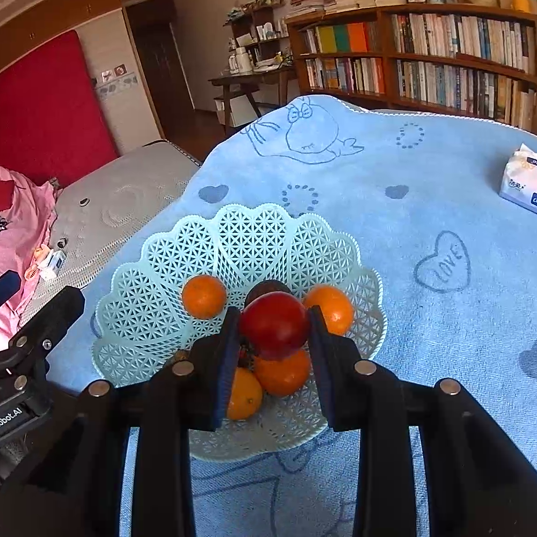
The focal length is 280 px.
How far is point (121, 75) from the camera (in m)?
2.682
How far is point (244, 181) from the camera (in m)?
0.342
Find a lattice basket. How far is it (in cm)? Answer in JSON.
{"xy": [230, 238], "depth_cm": 27.2}
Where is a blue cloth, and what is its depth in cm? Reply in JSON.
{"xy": [484, 307], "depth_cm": 19.1}
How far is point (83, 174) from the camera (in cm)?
259.9
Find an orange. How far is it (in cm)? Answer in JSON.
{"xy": [203, 296], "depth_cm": 22.5}
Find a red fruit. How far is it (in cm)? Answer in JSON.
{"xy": [275, 324], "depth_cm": 10.5}
